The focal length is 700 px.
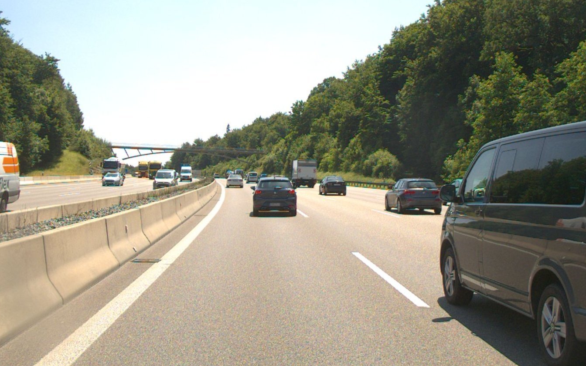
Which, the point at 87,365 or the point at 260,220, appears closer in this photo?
the point at 87,365

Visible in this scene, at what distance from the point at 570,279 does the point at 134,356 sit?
141 inches

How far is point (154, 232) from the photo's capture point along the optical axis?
1638cm

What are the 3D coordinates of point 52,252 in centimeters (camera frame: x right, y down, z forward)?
(-292, 81, 848)

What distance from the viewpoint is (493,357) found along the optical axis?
613 cm

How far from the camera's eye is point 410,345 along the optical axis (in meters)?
6.48

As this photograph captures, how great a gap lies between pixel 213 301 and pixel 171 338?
2.03m

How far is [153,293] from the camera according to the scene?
30.2ft

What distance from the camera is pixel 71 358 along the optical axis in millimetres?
5879

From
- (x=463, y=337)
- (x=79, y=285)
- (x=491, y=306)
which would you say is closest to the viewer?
(x=463, y=337)

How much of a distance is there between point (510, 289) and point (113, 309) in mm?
4366

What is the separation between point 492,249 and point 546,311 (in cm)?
135

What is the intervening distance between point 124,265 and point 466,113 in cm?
6582

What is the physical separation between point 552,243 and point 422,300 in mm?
3333

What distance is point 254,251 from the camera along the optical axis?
14512 mm

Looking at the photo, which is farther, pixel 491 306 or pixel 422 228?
pixel 422 228

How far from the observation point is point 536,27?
77092mm

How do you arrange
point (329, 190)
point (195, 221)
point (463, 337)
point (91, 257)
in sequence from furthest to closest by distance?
point (329, 190) → point (195, 221) → point (91, 257) → point (463, 337)

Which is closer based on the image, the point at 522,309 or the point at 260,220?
the point at 522,309

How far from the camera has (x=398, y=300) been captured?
29.3 ft

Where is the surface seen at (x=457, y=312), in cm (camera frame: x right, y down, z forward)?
(189, 142, 816)

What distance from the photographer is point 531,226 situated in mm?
6330

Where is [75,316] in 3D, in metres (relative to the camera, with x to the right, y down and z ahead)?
(-2.39, 1.41, 7.69)
